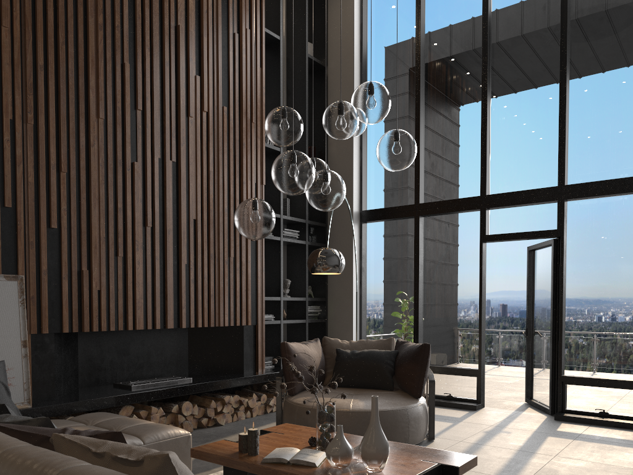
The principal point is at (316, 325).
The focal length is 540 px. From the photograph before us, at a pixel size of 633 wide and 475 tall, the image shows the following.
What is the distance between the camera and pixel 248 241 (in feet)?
19.8

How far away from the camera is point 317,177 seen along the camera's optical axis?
3078 millimetres

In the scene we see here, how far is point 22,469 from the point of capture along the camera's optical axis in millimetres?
1450

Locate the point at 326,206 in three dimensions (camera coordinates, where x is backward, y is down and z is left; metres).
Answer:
(-3.12, -0.68, -0.06)

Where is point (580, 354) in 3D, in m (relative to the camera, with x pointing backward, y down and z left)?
(-5.86, 0.31, -2.85)

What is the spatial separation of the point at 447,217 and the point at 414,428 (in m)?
3.17

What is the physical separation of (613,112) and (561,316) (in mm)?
2165

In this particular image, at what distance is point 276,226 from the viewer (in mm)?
6774

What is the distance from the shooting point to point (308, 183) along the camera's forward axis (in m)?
2.89

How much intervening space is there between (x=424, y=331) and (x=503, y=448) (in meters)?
2.53

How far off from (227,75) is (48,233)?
8.89 ft

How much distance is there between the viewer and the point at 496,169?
6350 millimetres

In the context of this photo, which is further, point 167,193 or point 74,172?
point 167,193

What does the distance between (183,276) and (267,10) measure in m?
3.80

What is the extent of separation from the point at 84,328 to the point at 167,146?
190 centimetres

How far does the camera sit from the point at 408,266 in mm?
7080

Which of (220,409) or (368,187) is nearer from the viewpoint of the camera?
(220,409)

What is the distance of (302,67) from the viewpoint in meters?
7.09

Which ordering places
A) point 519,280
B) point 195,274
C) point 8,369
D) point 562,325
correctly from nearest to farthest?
point 8,369, point 195,274, point 562,325, point 519,280

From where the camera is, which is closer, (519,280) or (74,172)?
(74,172)

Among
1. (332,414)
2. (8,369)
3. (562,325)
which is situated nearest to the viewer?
(332,414)

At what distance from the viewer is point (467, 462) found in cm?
301

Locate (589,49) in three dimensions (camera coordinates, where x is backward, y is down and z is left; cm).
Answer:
(-572, -291, -289)
